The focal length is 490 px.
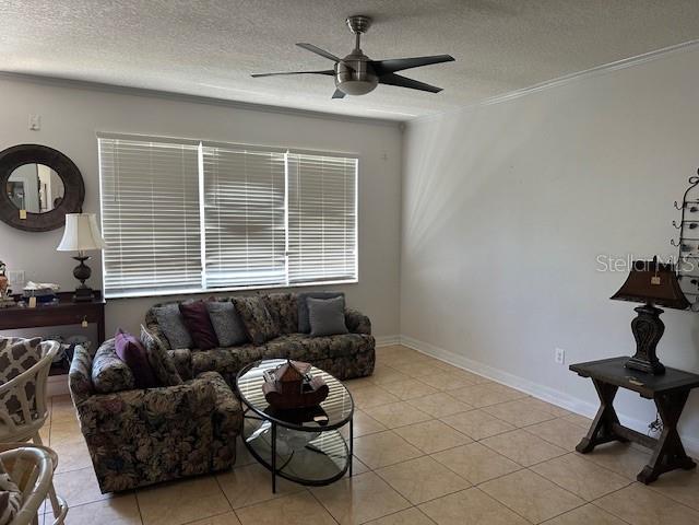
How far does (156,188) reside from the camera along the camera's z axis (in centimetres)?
471

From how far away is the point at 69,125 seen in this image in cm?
432

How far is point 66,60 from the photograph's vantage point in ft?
12.1

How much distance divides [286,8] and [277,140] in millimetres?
2590

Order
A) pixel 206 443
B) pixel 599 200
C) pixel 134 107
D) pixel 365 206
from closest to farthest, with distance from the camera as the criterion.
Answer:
pixel 206 443 → pixel 599 200 → pixel 134 107 → pixel 365 206

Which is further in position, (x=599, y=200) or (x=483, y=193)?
(x=483, y=193)

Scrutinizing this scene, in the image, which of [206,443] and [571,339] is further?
[571,339]

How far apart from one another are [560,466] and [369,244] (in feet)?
11.0

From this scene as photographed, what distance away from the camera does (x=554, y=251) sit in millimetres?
4176

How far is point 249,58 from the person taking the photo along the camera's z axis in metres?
3.58

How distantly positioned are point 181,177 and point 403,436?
10.4 ft

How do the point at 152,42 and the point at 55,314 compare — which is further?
the point at 55,314

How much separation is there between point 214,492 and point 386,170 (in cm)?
415

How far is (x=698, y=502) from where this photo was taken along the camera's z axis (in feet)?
9.04

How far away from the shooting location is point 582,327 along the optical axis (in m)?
3.95

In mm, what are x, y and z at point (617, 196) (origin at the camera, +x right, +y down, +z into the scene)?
(1999, -493, 3684)

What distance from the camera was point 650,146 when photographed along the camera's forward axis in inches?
136

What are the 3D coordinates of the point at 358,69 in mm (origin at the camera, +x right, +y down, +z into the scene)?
(50, -1036, 2654)

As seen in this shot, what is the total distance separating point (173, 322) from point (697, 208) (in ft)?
13.3

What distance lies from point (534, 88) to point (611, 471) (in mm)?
3026

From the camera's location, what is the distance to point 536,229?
432cm

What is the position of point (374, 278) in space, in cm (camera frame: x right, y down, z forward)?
(30, 19, 599)

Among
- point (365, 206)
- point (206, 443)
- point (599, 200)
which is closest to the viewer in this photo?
point (206, 443)
